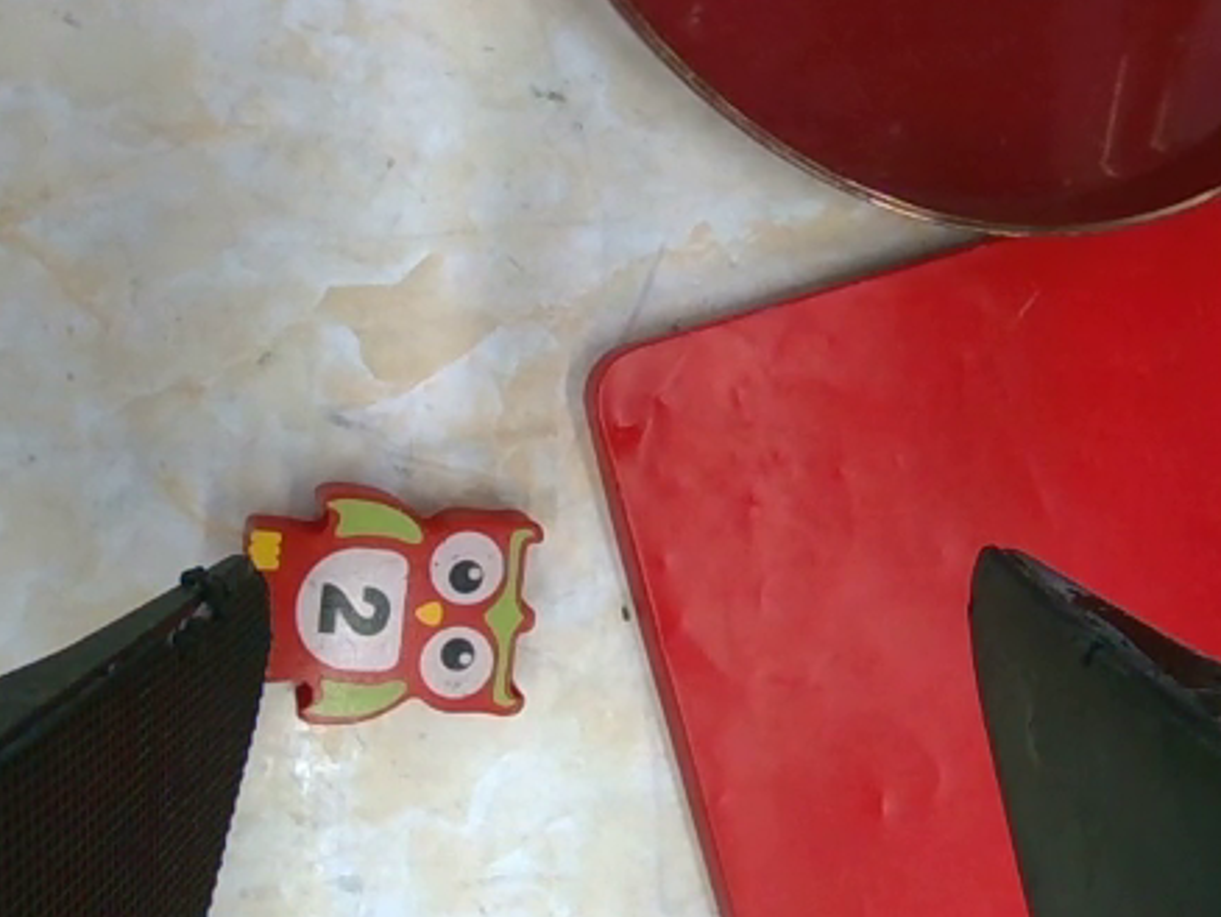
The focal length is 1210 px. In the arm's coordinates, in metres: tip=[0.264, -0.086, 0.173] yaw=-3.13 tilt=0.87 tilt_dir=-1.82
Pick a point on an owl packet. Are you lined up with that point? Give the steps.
Owl packet: pixel (397, 586)
Going straight down, the gripper lands at: (437, 479)
Gap right in the picture ≈ -0.012 m
Gap up in the picture ≈ -0.024 m
Picture right, in the arm's axes = (cos(yaw), sin(yaw)) = (cos(-3.13), sin(-3.13)) = (-1.000, -0.012)
Picture up, in the arm's axes = (-sin(yaw), cos(yaw)) = (0.012, -1.000)
Move = gap right * picture right + gap up * picture up = -0.012 * (-1.000, -0.012) + (-0.024) * (0.012, -1.000) = (0.012, 0.024) m
Goal = tip + move = (0.264, -0.086) + (0.012, 0.024) = (0.276, -0.062) m
Distance to move = sqrt(0.012^2 + 0.024^2) = 0.027 m
Lined up (within 0.02 m)? 0.027 >= 0.02, so no
